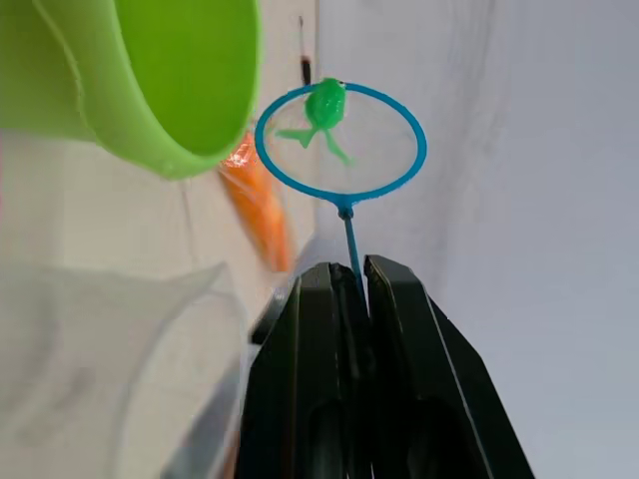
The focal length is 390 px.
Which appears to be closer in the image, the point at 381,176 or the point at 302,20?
the point at 381,176

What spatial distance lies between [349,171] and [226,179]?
20.2 cm

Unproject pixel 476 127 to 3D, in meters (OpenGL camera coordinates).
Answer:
(0.244, 0.171, -0.601)

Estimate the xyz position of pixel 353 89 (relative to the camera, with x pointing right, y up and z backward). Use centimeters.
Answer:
(1.7, 7.1, -18.6)

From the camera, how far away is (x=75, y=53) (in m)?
0.10

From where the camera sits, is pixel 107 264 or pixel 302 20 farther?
pixel 302 20

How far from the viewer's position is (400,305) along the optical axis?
0.07 m

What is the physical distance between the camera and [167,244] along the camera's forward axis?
10.85 inches

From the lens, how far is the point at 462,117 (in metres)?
0.60

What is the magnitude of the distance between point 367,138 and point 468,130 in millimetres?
495

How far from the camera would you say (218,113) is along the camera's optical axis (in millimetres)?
179

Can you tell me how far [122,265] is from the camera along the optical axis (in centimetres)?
22.9

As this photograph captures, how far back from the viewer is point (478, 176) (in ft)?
2.08

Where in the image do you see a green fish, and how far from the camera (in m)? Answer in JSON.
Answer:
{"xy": [326, 104], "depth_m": 0.175}

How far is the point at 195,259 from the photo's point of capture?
12.15 inches

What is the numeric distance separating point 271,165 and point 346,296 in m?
0.10

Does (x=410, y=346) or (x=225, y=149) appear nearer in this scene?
(x=410, y=346)

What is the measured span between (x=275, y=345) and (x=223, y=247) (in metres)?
0.30
